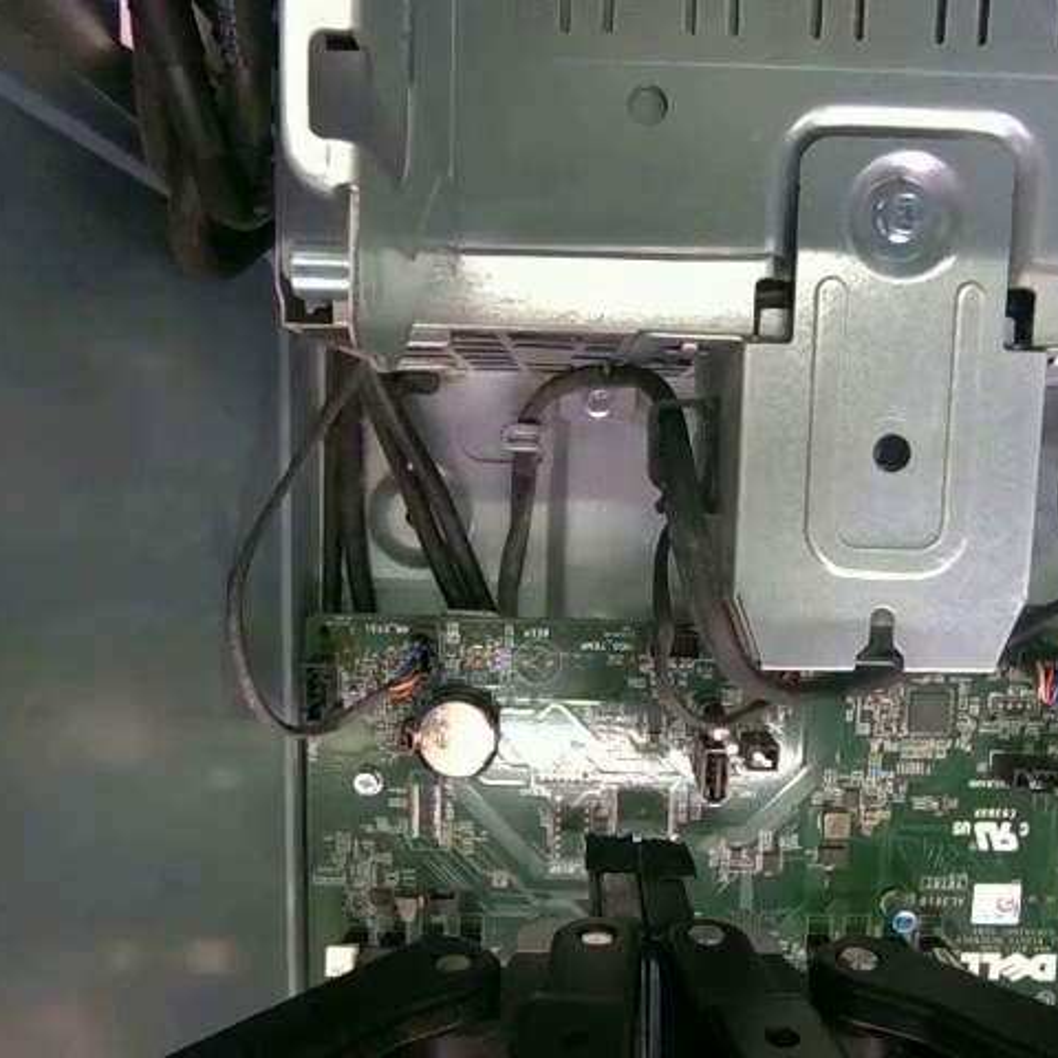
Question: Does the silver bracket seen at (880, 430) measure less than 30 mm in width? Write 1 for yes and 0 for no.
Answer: 0

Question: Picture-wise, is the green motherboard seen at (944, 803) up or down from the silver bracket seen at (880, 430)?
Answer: Down

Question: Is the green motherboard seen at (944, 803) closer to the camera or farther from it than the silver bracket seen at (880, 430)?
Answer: Farther

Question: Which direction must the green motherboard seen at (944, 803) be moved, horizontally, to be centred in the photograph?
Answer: Left

